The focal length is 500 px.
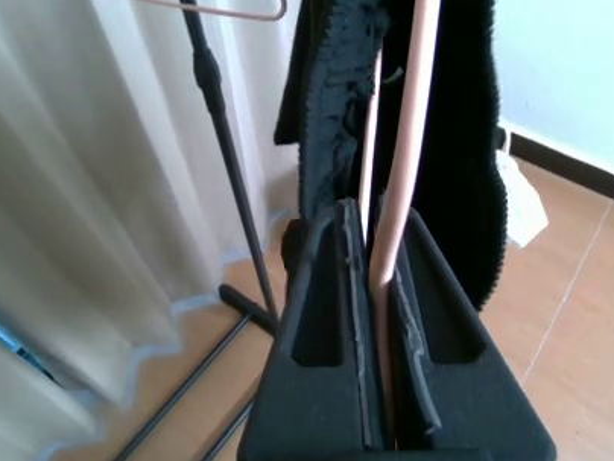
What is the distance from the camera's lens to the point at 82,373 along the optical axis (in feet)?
3.41

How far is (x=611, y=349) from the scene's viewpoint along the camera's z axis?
1.16m

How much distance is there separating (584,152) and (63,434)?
155.9cm

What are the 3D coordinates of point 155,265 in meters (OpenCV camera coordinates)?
(-0.347, 0.081, 1.151)

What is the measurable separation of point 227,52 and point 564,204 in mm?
1096

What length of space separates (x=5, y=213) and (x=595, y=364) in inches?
49.80

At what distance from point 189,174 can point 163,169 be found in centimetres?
8.5

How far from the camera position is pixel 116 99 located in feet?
2.69

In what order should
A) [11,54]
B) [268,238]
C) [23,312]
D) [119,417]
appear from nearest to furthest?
[11,54]
[23,312]
[119,417]
[268,238]

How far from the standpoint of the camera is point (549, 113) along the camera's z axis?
1.41 m

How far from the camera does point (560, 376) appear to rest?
113.7 centimetres

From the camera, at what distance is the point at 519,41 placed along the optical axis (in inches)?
52.44

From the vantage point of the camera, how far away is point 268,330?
1287 mm

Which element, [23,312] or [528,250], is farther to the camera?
[528,250]

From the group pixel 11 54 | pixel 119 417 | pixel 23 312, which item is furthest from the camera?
pixel 119 417

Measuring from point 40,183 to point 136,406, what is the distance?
0.66m

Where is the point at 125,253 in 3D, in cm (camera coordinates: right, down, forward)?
(-36.9, 4.7, 102.0)

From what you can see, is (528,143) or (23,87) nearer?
(23,87)

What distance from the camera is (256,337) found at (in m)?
1.29

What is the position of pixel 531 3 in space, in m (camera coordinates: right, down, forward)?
(0.579, -0.585, 1.244)

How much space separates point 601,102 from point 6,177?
4.511 ft

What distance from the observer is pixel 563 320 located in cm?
122.4

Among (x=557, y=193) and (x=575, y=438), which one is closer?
(x=575, y=438)
